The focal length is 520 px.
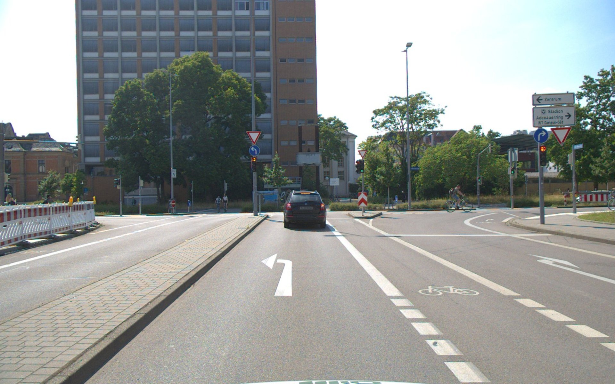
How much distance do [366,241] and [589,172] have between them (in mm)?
57259

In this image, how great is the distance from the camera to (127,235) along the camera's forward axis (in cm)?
1876

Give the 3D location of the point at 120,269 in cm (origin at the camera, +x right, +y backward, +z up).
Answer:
(-372, -1004, -149)

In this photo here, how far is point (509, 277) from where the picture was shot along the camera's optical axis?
909 centimetres

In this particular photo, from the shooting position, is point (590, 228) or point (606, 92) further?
point (606, 92)

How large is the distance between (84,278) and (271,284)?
3374mm

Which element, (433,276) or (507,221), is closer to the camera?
(433,276)

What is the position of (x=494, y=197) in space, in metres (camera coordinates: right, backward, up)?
(21.26, -60.48, -0.95)

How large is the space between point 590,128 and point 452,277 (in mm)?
59320

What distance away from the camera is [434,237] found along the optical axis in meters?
16.9

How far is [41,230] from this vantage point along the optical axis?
16871 mm

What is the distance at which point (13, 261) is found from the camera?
12088 mm

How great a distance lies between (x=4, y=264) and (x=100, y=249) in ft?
8.69

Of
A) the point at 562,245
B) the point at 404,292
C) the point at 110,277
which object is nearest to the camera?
the point at 404,292

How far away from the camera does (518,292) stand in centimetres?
785

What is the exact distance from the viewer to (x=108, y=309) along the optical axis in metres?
5.91

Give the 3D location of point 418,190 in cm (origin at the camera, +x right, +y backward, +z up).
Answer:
(1521, -7428, -23)

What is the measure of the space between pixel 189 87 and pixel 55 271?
6067cm

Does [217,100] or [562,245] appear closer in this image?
[562,245]

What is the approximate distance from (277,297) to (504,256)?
22.5ft

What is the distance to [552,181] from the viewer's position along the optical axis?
7235cm

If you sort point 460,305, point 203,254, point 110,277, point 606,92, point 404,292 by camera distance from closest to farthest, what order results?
point 460,305, point 404,292, point 110,277, point 203,254, point 606,92

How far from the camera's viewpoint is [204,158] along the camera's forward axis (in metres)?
67.7
